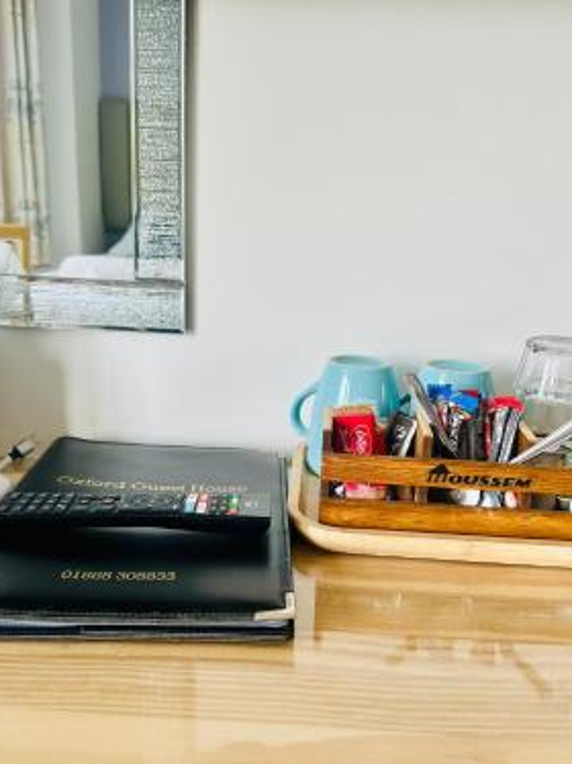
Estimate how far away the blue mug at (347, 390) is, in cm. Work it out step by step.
Endpoints: (299, 436), (393, 366)
True size ~ 13.4 cm
Size in the image = sqrt((393 - 299)**2 + (436 - 366)**2) = 117 px
Focal length ~ 700 px
Distance from the camera = focal length * true size / size in the image = 700 * 13.4 / 117 = 80.2 cm
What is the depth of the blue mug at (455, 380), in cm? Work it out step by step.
Endpoints: (418, 371), (493, 382)
True size ~ 8.7 cm
Size in the image = sqrt((493 - 418)**2 + (382 - 371)**2) = 76 px
Distance from the camera = focal length * true size / size in the image = 700 * 8.7 / 76 = 80.1 cm
